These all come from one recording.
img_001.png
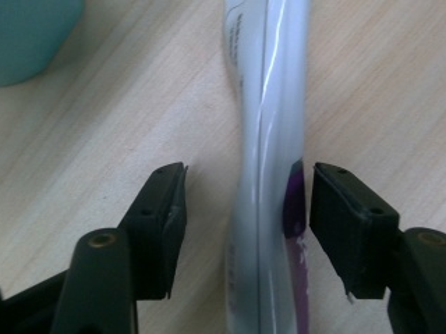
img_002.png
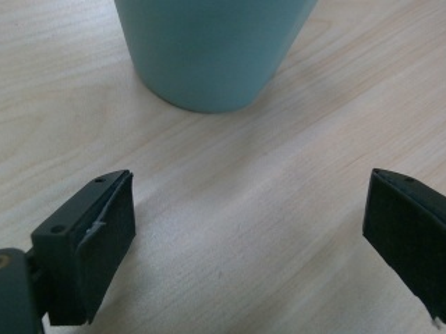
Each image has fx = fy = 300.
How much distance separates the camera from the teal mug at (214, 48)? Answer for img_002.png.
The teal mug at (214, 48) has a depth from the camera of 101 mm.
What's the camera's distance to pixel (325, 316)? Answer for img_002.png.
The distance between the lens and pixel (325, 316) is 110 mm.
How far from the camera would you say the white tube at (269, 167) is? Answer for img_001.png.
The white tube at (269, 167) is at a depth of 79 mm.
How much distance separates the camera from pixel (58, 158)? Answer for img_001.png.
The image puts pixel (58, 158) at a depth of 118 mm.
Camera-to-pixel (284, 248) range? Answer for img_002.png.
Measured from the camera, pixel (284, 248) is 118 mm away.
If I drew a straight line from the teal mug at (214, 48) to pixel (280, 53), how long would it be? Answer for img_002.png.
The distance separating the teal mug at (214, 48) and pixel (280, 53) is roughly 33 mm.
